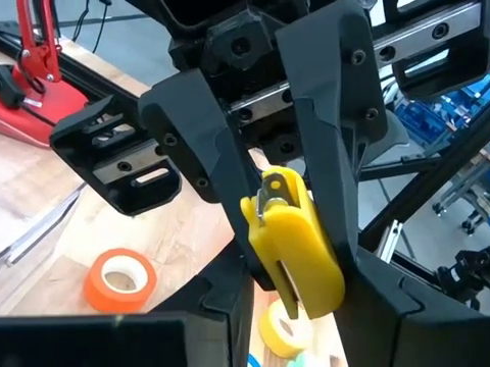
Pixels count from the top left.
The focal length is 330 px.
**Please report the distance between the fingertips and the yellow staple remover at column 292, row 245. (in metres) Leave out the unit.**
0.036

